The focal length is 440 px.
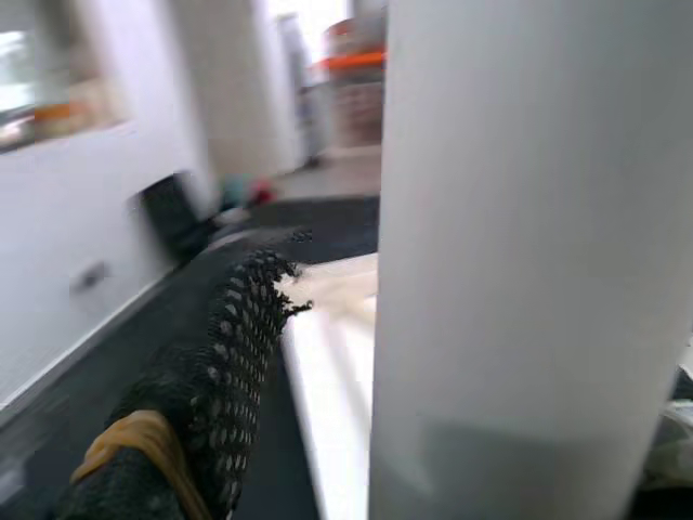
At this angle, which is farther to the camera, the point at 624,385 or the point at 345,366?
the point at 345,366

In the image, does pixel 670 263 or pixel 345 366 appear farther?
pixel 345 366

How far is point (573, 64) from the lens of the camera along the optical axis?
41 millimetres

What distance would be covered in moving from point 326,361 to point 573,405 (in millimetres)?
413

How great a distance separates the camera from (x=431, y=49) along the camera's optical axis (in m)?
0.05

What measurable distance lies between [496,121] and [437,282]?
0.77 inches

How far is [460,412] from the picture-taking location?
56 mm

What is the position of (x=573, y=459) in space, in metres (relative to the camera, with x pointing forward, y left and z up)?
(0.054, -0.028, -0.026)

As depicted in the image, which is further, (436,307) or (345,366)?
(345,366)

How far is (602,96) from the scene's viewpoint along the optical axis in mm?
41

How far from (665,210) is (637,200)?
0.055ft

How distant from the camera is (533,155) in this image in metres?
0.04

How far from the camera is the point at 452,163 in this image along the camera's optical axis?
0.168ft

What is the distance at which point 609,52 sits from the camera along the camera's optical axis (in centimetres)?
4.1

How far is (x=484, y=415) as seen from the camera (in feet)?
0.18

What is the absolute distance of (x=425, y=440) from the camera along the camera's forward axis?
60 millimetres

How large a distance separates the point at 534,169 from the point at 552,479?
1.54 inches

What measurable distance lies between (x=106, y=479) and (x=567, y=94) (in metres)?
0.10

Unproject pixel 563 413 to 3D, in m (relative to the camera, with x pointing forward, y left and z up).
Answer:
(0.052, -0.026, -0.019)

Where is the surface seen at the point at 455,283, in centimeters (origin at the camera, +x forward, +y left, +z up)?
(5.2, -1.3, -0.4)
